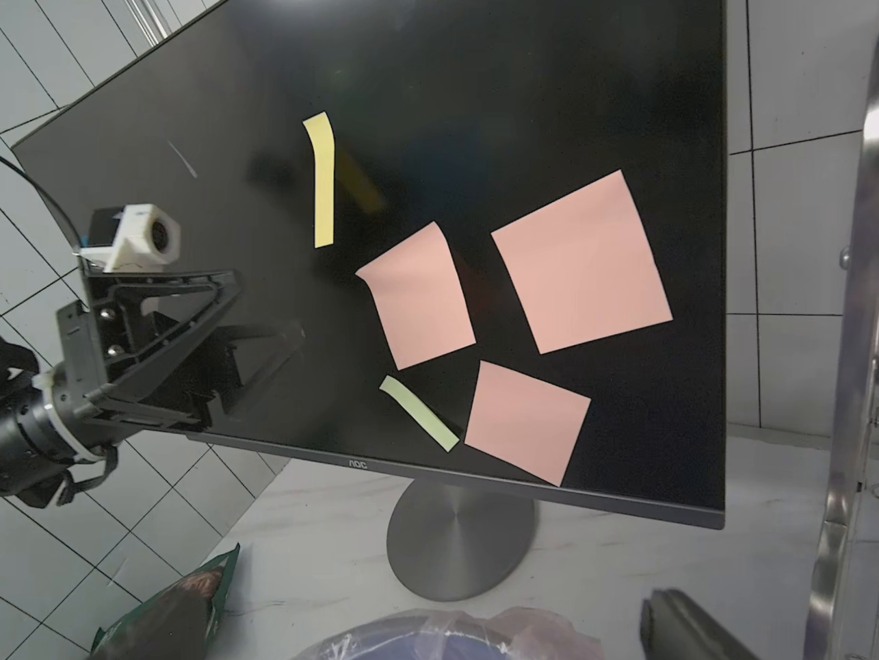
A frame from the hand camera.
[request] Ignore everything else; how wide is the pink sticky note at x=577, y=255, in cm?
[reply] 7.7
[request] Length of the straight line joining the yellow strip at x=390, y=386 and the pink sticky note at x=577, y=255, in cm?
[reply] 18.6
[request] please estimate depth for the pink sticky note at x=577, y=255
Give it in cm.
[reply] 26.0
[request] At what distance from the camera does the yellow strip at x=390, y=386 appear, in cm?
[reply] 38.4
